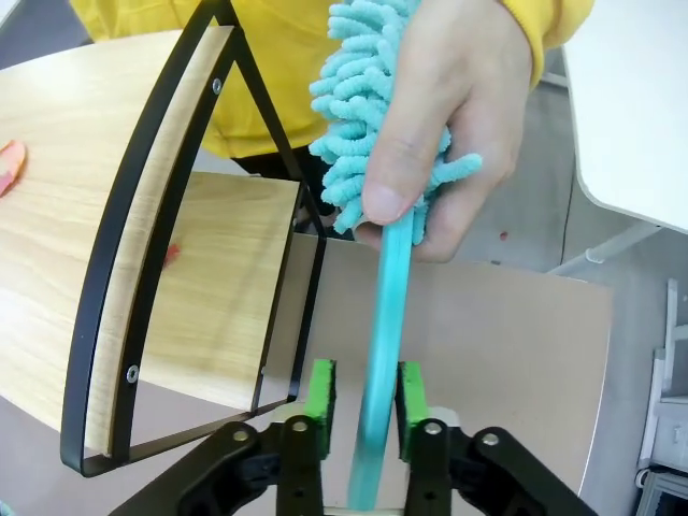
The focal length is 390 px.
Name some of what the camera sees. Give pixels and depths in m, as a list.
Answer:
- duster [355,97]: 0.153 m

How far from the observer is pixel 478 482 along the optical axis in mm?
101

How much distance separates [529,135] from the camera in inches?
53.73

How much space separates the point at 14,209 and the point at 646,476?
1937 mm

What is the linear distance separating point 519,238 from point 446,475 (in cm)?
135.9

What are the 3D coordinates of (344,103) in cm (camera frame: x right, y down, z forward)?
(0.3, -6.9, 15.4)

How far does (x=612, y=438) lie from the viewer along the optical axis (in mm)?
1146

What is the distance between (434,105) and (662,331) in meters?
1.691

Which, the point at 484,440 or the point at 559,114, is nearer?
the point at 484,440

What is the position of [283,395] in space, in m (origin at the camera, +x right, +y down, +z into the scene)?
(-0.065, 0.153, 0.459)

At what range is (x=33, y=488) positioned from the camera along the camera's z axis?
50.9cm

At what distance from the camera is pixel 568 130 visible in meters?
1.329

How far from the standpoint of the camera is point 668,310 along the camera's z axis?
1180mm

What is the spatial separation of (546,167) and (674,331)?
0.878 metres

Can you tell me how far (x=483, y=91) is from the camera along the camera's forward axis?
0.135 metres

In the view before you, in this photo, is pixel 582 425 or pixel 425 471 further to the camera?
pixel 582 425

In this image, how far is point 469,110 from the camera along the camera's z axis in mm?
138
